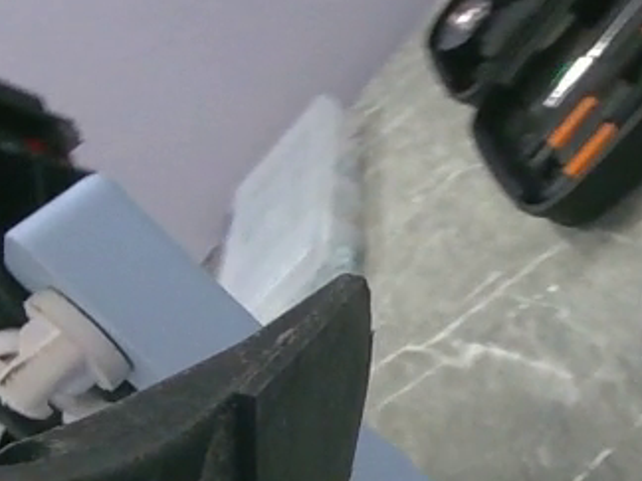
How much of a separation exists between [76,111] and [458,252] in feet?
1.481

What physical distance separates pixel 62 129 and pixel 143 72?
51.9 cm

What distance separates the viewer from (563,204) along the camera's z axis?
395 mm

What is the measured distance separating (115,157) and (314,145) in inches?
9.23

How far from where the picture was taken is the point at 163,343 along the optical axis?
9.17 inches

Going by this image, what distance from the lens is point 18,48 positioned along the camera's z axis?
798 millimetres

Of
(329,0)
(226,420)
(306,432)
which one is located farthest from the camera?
(329,0)

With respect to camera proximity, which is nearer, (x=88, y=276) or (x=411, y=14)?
(x=88, y=276)

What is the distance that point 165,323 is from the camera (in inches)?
9.22

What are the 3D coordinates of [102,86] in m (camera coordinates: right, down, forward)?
(-0.186, -0.138, 0.819)

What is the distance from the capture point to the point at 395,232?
59.7 cm

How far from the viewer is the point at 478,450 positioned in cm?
41.0

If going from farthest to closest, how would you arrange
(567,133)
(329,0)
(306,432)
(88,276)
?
(329,0)
(567,133)
(88,276)
(306,432)

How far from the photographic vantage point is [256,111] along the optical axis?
2.749 ft

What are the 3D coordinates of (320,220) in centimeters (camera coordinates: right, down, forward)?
(0.2, -1.4, 62.5)

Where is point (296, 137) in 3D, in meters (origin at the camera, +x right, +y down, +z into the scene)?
(-0.018, -0.087, 0.749)

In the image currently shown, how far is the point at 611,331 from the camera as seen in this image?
36.5 cm

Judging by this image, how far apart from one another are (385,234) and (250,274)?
12.1cm

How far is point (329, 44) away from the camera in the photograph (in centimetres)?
80.2

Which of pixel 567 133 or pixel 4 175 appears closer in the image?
pixel 4 175

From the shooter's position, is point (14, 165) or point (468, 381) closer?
point (14, 165)

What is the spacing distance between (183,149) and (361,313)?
736 millimetres

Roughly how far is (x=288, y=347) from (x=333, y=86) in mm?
732
